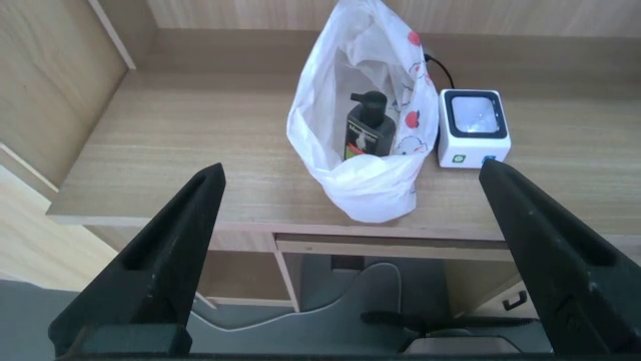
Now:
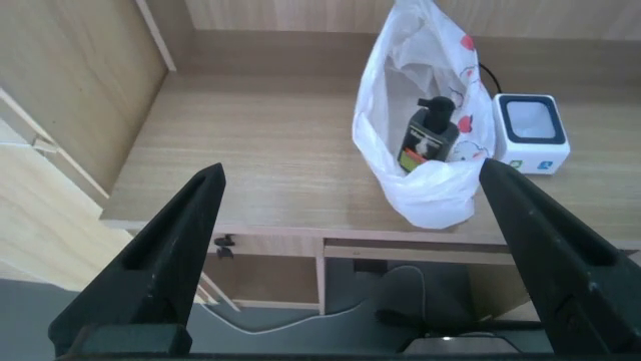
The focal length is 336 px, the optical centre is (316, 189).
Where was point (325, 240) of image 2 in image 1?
[274, 235]
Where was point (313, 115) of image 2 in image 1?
[267, 112]
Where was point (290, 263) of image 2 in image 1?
[265, 260]
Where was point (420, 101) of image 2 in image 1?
[352, 96]
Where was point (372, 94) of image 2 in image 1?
[312, 90]
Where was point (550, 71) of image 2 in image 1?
[507, 68]
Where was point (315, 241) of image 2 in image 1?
[266, 236]
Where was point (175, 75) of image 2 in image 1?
[135, 73]
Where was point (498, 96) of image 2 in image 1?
[444, 92]
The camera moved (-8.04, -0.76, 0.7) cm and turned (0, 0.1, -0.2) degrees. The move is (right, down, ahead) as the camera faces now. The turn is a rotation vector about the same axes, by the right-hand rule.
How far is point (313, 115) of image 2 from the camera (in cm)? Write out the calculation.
Match in image 1: (267, 112)
Lens distortion: small
Without the rotation = (267, 112) rotated by (0, -0.1, 0.2) degrees = (267, 112)
Shift in x = 267 - 313 = -46 px
Pixels from centre = 267 - 316 = -49 px
Depth = (focal length * move right - pixels from centre * move ahead) / shift = (336 * (-8.04) - (-49) * 0.7) / (-46) = (-2701.44 - (-34.3)) / (-46) = -2667.14 / (-46) = 58.0 cm
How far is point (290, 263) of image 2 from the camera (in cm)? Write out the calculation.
Match in image 1: (265, 260)
Lens distortion: small
Without the rotation = (265, 260) rotated by (0, -0.1, 0.2) degrees = (264, 260)
Shift in x = 264 - 290 = -26 px
Pixels from centre = 264 - 316 = -52 px
Depth = (focal length * move right - pixels from centre * move ahead) / shift = (336 * (-8.04) - (-52) * 0.7) / (-26) = (-2701.44 - (-36.4)) / (-26) = -2665.04 / (-26) = 102.5 cm
